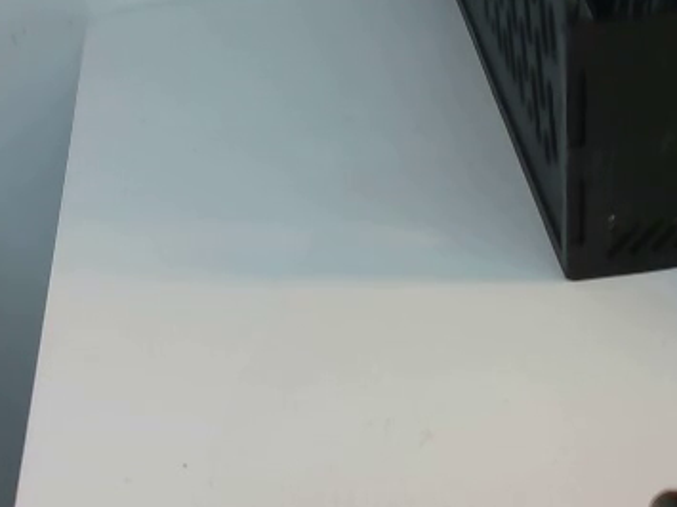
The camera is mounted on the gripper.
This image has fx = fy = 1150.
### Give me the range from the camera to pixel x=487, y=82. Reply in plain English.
Looks like 48.2 cm.

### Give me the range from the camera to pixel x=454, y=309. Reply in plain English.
Looks like 37.6 cm.

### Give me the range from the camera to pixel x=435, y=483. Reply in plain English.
Looks like 32.0 cm.

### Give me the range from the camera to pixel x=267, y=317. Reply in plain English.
Looks like 38.4 cm.

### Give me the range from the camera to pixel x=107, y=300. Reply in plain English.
Looks like 40.1 cm.

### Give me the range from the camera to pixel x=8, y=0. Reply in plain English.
Looks like 56.3 cm.

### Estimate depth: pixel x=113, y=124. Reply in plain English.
Maybe 49.3 cm.

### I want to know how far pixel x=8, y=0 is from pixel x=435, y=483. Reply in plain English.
Roughly 36.0 cm.

